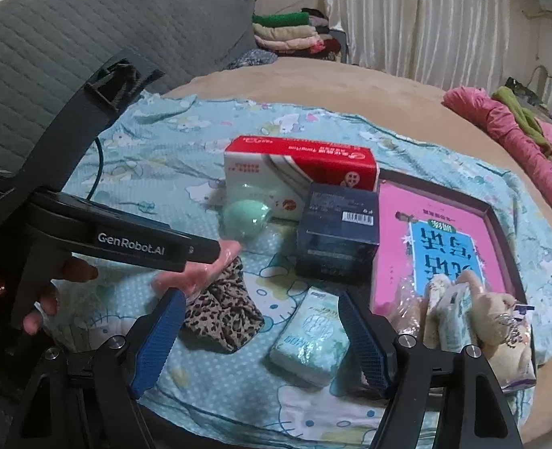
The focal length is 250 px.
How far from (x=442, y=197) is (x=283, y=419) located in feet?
1.210

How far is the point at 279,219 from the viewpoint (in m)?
0.310

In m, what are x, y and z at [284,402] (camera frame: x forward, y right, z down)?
(0.158, 0.008, 0.138)

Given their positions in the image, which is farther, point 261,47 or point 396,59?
point 396,59

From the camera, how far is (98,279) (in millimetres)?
220

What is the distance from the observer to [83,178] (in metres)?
0.363

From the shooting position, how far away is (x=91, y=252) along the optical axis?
8.2 cm

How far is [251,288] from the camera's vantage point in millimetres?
241

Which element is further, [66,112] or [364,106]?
[364,106]

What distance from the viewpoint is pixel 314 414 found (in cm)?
15.1

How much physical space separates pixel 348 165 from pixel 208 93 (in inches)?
26.00

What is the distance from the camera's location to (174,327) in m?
0.095

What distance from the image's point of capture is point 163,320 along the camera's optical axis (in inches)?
3.40

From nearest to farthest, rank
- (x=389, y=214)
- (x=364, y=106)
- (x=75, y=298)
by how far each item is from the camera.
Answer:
(x=75, y=298) → (x=389, y=214) → (x=364, y=106)

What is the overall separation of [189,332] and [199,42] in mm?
1257

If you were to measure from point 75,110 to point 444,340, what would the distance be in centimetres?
25.8

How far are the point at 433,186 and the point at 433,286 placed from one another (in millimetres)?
221

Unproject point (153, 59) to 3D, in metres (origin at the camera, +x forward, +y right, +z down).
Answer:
(0.703, -0.457, -0.628)

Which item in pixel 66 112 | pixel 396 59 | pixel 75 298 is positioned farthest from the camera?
pixel 396 59

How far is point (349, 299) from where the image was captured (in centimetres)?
10.5

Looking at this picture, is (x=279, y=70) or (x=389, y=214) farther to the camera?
(x=279, y=70)

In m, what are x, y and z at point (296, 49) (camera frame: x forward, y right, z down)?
(1.518, 0.167, -1.299)

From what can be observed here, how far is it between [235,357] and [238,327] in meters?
0.026
